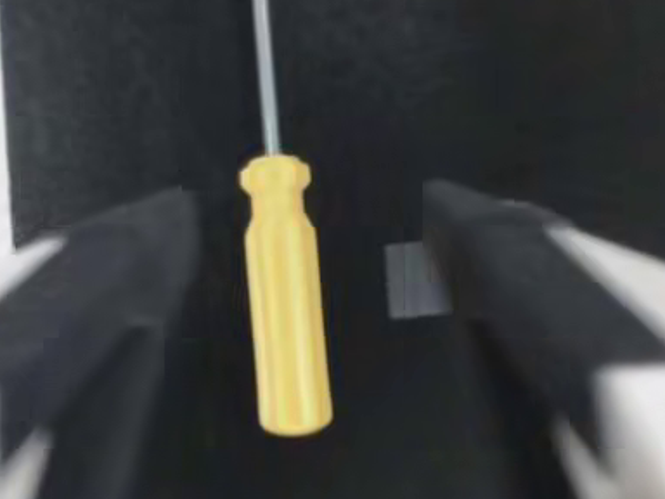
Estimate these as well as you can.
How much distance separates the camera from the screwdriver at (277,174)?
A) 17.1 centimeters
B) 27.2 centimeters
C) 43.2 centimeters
B

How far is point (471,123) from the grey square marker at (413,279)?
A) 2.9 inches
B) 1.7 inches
B

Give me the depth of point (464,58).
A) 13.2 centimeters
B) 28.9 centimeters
B

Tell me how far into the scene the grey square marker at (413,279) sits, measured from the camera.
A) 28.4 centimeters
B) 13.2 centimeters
A

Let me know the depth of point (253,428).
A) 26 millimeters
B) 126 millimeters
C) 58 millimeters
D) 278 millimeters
D

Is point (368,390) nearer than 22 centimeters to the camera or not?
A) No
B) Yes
A

